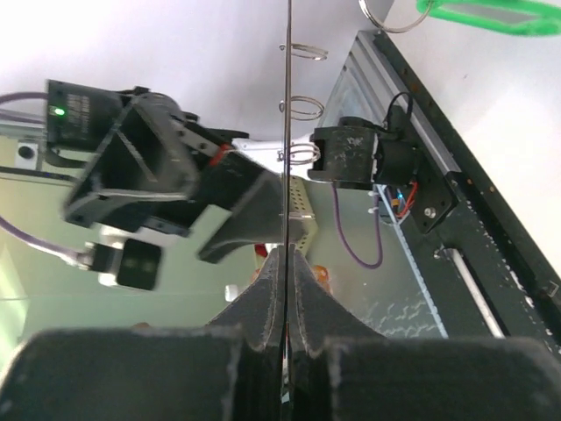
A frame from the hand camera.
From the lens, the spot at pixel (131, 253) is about 31.0 centimetres away.
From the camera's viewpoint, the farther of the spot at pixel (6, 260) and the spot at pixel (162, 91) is the spot at pixel (6, 260).
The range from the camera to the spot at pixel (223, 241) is 31.3 centimetres.
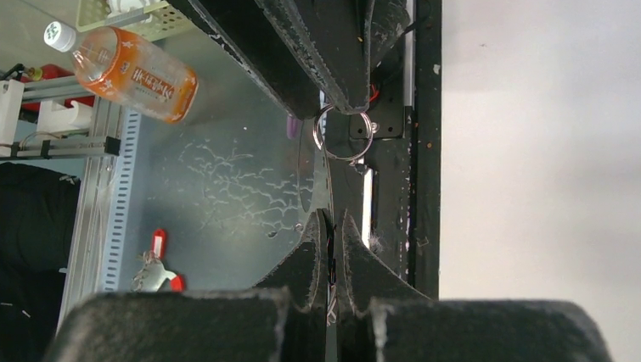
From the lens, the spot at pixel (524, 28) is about 42.7 centimetres away.
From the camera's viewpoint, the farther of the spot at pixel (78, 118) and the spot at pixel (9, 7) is the spot at pixel (9, 7).
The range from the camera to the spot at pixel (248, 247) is 51.8 centimetres.
